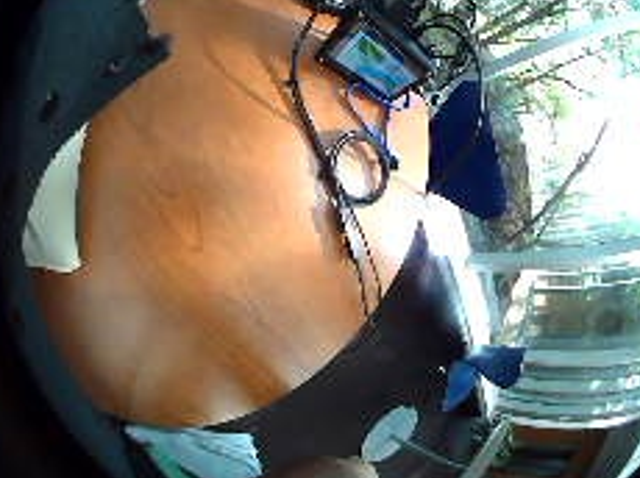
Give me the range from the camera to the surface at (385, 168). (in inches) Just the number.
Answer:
11.0
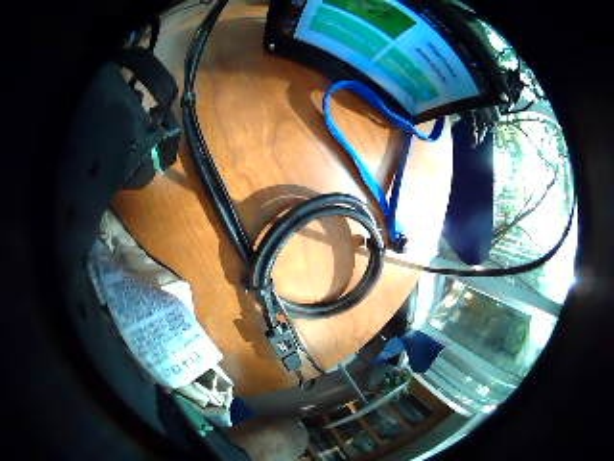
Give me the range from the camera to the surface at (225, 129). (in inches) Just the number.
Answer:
4.4
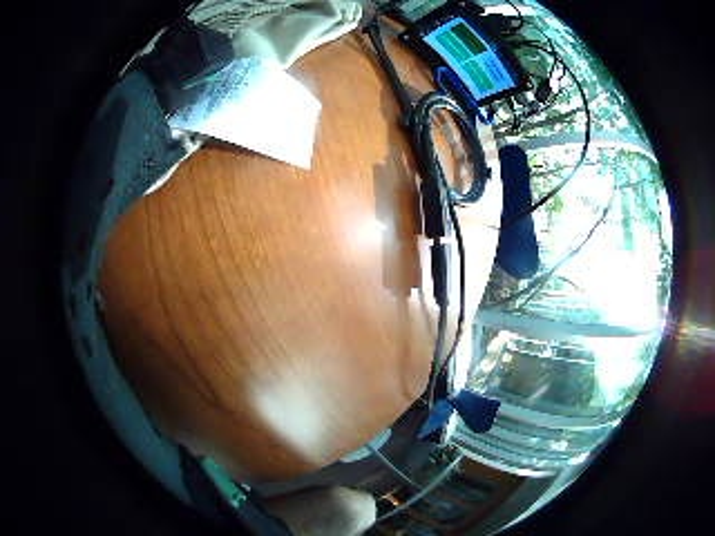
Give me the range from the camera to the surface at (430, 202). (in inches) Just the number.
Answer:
3.7
